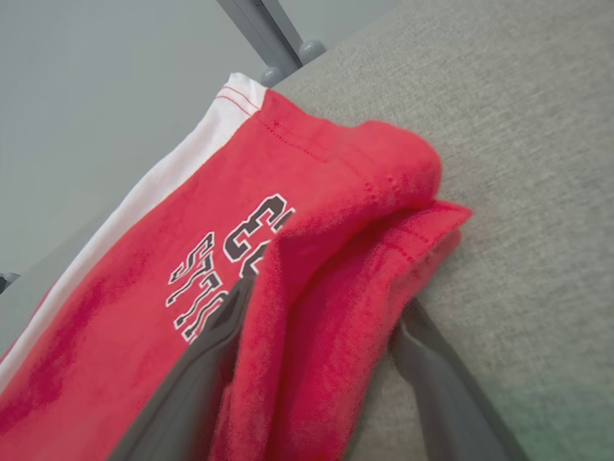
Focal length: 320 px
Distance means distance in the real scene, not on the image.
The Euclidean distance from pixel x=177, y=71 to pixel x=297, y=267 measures 54.2 centimetres.
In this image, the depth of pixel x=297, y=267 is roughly 8.0 centimetres.
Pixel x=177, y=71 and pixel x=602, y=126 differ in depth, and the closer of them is pixel x=602, y=126.
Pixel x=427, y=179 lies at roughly 8.0 centimetres from the camera.
